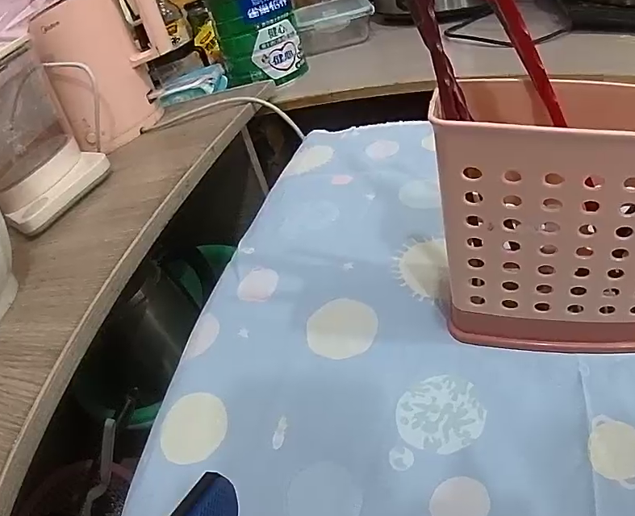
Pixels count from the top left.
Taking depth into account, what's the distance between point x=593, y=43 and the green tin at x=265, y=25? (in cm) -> Approximately 48.8 cm
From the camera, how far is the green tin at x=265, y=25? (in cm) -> Approximately 67.3 cm
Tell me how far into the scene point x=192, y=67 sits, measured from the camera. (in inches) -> Approximately 33.7 in
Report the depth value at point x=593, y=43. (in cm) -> Approximately 62.4 cm
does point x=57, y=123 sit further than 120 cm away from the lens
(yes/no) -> No
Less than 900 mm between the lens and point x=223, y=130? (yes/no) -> Yes
